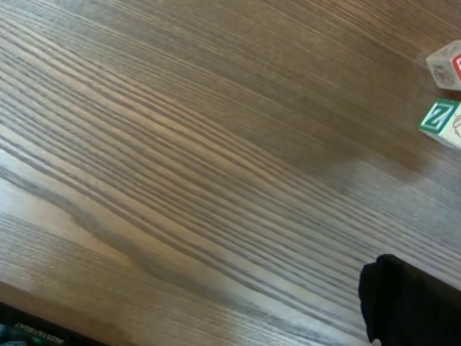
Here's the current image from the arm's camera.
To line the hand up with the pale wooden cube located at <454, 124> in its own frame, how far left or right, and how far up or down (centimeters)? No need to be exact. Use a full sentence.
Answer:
To line the gripper up with the pale wooden cube located at <454, 124> in its own frame, it should move 21 centimeters to the right and 6 centimeters down.
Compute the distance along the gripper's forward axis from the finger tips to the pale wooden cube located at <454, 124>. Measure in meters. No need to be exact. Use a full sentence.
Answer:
Along the gripper's pointing direction, the pale wooden cube located at <454, 124> lies ahead of the fingertips by 0.21 meters.
